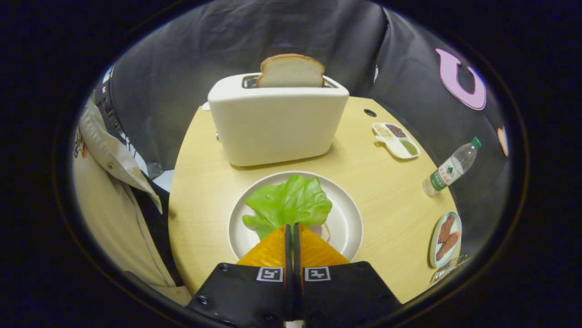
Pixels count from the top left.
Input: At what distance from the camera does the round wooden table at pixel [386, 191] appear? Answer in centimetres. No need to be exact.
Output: 28 centimetres
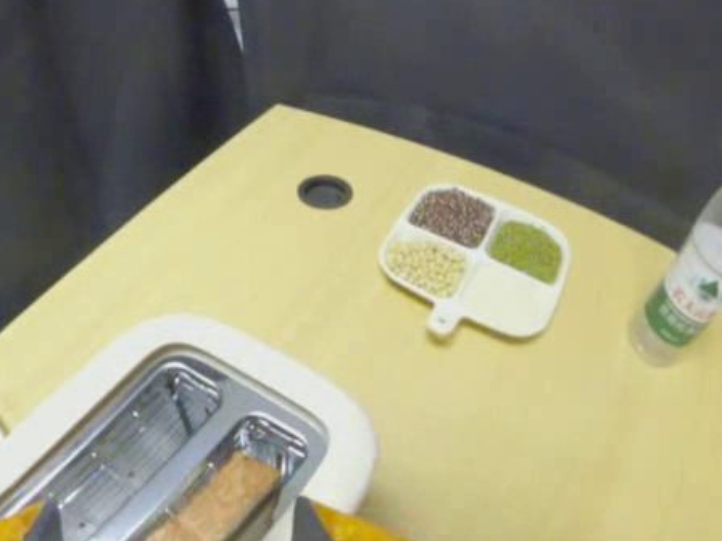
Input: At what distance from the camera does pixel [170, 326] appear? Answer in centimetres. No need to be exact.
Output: 21 centimetres
